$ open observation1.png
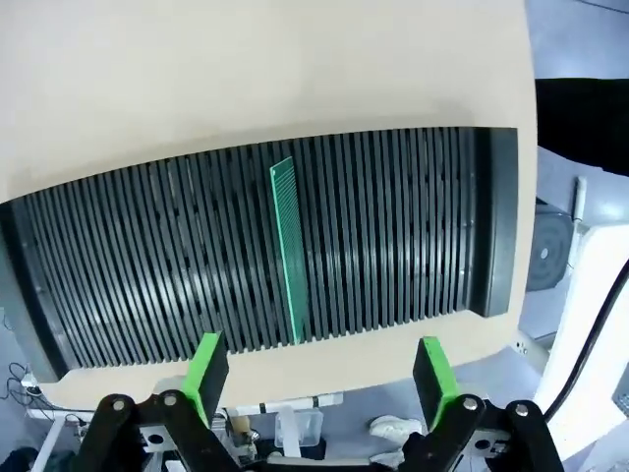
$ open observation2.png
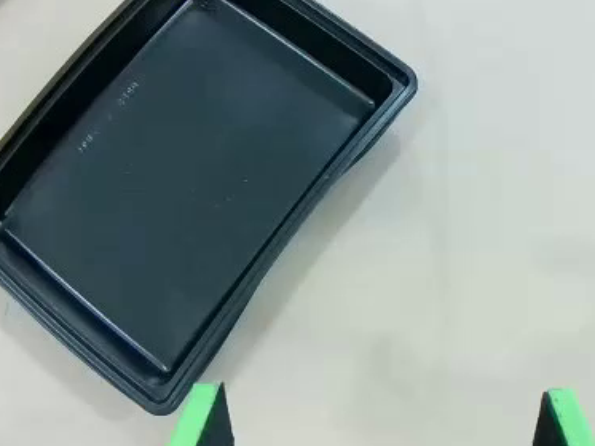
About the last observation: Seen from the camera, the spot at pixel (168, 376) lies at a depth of 9.7 in.
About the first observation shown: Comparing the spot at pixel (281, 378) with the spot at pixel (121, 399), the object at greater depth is the spot at pixel (281, 378).
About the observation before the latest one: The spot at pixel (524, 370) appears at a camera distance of 67.7 in.
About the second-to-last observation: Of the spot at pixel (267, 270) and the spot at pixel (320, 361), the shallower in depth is the spot at pixel (267, 270).
